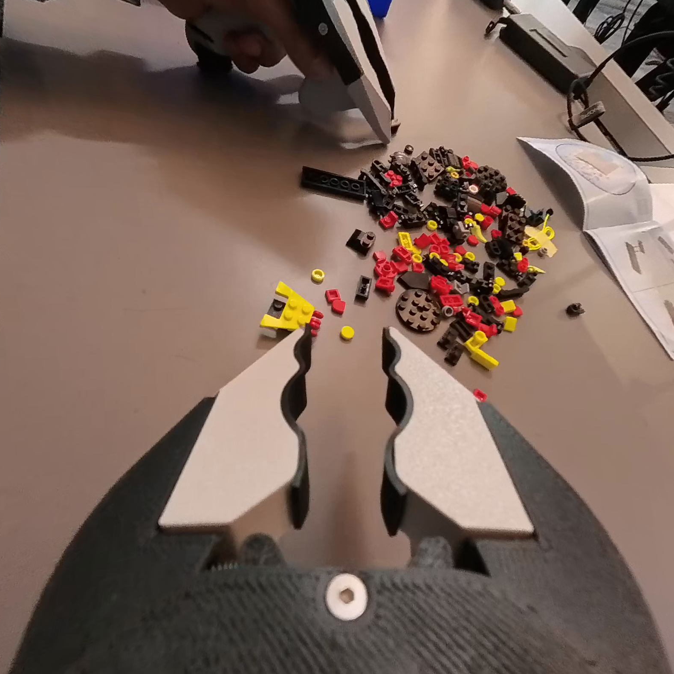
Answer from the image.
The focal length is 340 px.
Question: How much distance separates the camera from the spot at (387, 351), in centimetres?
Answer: 12.5 cm

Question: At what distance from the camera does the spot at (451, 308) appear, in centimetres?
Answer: 23.0 cm

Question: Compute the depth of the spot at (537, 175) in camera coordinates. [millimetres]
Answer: 347 mm

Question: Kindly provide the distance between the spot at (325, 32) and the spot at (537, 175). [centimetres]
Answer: 24.2 cm

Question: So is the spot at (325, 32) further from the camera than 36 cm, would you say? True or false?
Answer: false

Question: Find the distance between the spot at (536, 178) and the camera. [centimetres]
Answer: 34.4 cm

